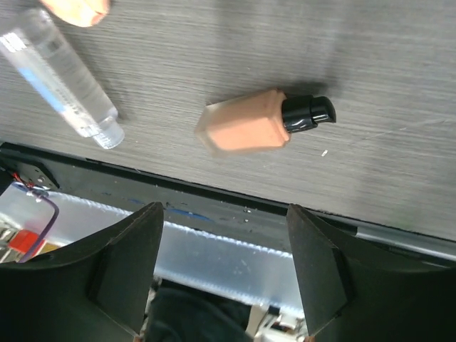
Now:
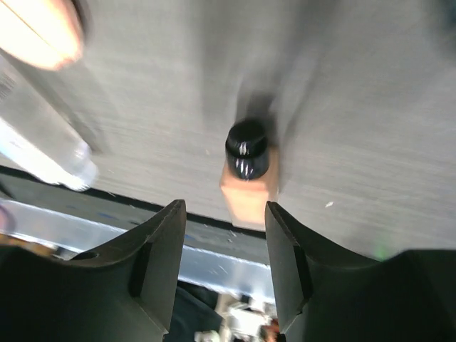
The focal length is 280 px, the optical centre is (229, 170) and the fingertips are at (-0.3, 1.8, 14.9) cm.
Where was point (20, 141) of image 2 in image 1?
[62, 88]
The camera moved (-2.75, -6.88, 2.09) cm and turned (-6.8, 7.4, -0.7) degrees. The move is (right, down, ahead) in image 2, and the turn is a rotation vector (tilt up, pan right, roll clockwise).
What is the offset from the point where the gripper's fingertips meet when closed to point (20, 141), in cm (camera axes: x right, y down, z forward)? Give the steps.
Same point in image 1: (62, 88)
Lens distortion: small
With the camera's turn undone = (62, 88) rotated by (6.8, -7.4, 0.7) degrees = (0, 38)
Disparity in y = 38 - 141 = -103 px
Pixels from centre = 38 - 170 = -132 px
Depth = (focal length * move down - pixels from centre * move ahead) / disparity = (280 * (-6.88) - (-132) * 2.09) / (-103) = (-1926.4 - (-275.88)) / (-103) = -1650.52 / (-103) = 16.0 cm
Right of the camera ~ -12.1 cm
Down from the camera ~ -1.7 cm
Offset = (right, down, depth) - fingertips = (-12.1, -1.7, 16.0) - (-0.3, 1.8, 14.9) = (-11.8, -3.5, 1.1) cm
Is that point where the fingertips would close? no
